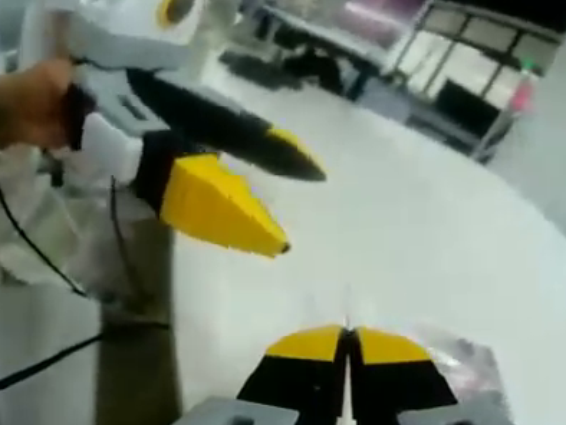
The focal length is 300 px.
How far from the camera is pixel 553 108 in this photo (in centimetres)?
179.1

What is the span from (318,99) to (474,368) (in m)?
0.562

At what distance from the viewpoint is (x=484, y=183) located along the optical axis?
0.718m

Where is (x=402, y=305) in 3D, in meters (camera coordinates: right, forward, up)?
(0.083, 0.199, -0.068)

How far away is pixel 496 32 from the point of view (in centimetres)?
266.2

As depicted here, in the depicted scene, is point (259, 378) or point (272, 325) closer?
point (259, 378)

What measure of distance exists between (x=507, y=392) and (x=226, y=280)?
21.4 cm

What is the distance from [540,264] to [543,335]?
250 millimetres

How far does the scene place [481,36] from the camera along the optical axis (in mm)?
2860

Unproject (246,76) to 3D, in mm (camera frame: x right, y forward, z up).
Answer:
(-70, 485, 230)

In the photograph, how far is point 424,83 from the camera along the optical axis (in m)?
3.749

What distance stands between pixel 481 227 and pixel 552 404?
12.25 inches

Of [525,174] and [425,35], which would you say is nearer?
[525,174]

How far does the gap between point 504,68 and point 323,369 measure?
13.098 ft

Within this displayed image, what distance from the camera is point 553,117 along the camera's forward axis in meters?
1.798

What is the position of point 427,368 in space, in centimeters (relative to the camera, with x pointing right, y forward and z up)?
(4.0, 7.5, -4.8)

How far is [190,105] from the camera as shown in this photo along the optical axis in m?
0.198

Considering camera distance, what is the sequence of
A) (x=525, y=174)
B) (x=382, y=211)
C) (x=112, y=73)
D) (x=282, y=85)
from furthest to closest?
(x=525, y=174)
(x=282, y=85)
(x=382, y=211)
(x=112, y=73)

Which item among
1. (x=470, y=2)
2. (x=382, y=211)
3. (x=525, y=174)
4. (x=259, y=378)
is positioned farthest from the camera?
(x=470, y=2)

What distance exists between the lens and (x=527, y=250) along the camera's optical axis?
1.368 ft

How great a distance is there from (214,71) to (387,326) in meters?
0.447

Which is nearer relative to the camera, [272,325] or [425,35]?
[272,325]

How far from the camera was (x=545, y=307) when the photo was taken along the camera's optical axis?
273 mm
